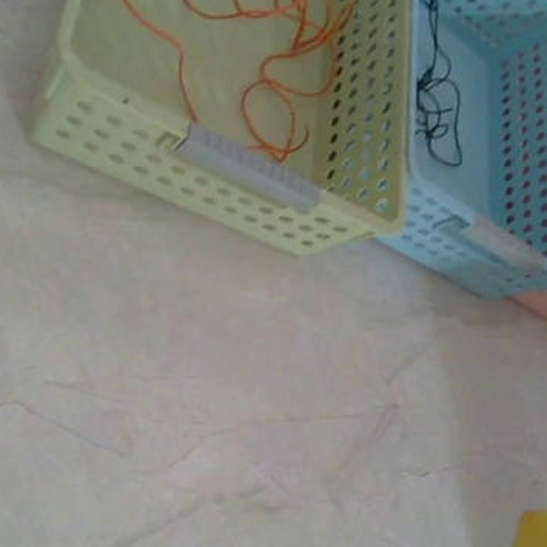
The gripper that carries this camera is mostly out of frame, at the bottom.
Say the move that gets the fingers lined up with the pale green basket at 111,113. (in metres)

0.055 metres to the left; 0.035 metres up

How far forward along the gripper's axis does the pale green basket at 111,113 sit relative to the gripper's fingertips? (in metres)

~0.221 metres

